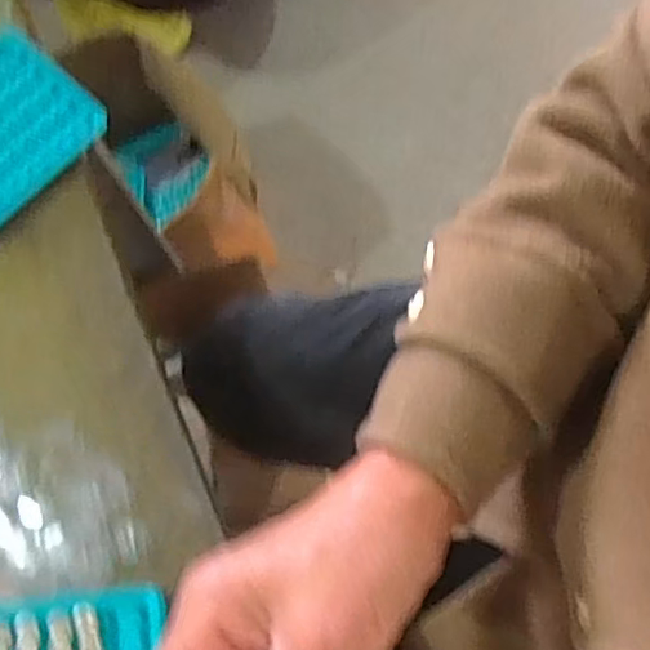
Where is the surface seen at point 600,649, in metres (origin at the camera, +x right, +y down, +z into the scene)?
(0.090, 0.107, 0.229)

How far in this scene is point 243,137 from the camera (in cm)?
119.5

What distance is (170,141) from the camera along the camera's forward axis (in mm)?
1057

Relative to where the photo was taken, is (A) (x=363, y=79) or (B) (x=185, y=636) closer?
(B) (x=185, y=636)

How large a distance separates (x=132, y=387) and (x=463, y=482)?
0.202 m

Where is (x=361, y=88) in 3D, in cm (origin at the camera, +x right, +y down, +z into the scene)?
(6.6, -41.8, 131.5)

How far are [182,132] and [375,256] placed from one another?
35.5 centimetres

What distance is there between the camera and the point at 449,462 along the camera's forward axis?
0.244 meters

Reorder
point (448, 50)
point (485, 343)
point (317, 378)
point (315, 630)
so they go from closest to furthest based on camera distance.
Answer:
point (315, 630)
point (485, 343)
point (317, 378)
point (448, 50)

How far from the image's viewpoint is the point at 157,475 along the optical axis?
0.363 meters

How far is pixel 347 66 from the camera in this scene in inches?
51.45

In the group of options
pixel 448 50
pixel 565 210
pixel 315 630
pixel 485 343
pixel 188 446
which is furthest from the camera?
pixel 448 50

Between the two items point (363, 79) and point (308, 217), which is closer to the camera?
point (308, 217)

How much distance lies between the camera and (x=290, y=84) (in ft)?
4.214

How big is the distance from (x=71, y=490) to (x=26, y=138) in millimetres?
203

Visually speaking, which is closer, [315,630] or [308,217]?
[315,630]

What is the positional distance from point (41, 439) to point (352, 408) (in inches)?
6.93

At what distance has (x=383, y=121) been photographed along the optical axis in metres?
1.315

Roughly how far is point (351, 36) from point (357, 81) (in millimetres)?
74

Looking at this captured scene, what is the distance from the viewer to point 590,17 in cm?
133.1

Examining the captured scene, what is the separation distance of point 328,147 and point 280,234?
17.2 centimetres

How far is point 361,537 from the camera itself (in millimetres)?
230

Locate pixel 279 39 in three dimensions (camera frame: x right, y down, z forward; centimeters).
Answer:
(-7.8, -48.7, 127.5)
